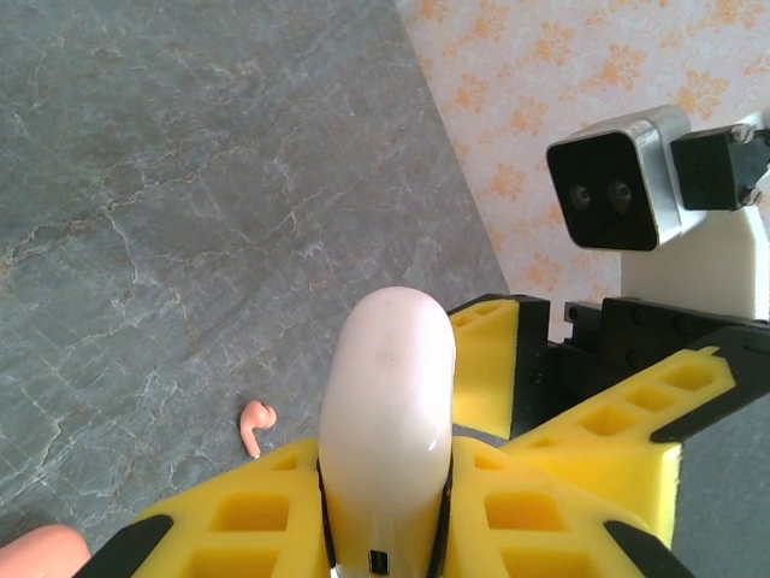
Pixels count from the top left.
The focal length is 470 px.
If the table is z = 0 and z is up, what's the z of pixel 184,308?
0.0 in
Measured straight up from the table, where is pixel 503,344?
6.7 in
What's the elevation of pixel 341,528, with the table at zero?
7.6 in
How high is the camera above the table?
9.8 in
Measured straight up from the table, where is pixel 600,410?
8.5 in
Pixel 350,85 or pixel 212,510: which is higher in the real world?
pixel 212,510
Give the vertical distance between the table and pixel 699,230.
9.7 in
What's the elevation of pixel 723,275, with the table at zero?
9.7 in
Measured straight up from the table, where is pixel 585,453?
8.5 in
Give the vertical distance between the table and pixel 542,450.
8.2 in
